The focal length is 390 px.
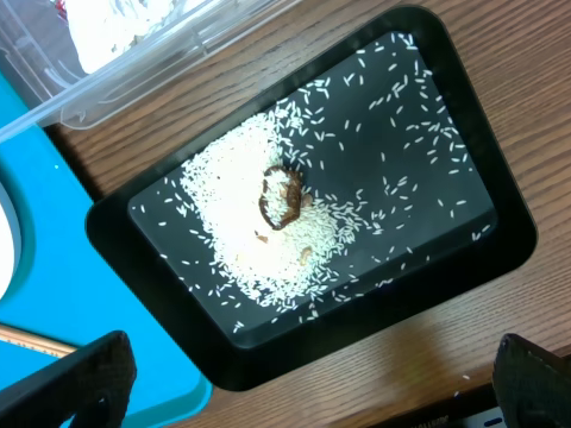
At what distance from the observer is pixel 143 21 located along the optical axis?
0.21 meters

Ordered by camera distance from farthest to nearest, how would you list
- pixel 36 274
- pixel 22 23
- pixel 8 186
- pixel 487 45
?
pixel 36 274, pixel 8 186, pixel 22 23, pixel 487 45

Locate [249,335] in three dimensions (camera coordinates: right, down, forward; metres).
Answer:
(-0.031, 0.108, 0.345)

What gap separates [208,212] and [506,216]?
0.737 ft

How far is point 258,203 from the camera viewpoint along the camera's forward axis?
29.5 centimetres

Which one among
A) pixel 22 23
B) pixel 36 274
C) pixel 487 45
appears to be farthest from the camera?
pixel 36 274

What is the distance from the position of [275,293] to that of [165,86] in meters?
0.18

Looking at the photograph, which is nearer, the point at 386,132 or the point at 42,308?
the point at 386,132

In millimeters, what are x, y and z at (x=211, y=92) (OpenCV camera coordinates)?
(-52, -86, 277)

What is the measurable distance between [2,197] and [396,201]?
0.30 meters

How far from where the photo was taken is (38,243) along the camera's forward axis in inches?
13.22

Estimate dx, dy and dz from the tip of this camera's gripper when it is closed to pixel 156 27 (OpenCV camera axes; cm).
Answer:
(-7.7, -13.8, 12.3)

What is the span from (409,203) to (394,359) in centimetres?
14.9

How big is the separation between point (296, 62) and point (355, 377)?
10.82 inches

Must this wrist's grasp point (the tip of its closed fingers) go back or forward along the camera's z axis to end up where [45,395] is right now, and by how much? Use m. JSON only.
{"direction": "back", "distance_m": 0.026}

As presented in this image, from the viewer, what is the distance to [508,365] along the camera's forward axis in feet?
0.28

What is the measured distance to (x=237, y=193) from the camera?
29.6 cm

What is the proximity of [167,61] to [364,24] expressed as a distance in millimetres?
131

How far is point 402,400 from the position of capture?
34.4 cm

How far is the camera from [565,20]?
23.2 cm

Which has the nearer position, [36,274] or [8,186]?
[8,186]

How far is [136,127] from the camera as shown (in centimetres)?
29.3

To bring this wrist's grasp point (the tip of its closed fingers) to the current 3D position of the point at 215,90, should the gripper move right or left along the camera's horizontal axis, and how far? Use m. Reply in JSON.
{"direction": "left", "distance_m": 0.055}

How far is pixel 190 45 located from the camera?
0.26m

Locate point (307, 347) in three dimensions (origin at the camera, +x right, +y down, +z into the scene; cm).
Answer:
(1.8, 10.9, 31.3)

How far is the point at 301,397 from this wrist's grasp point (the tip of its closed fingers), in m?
0.31

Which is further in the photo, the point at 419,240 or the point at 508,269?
the point at 419,240
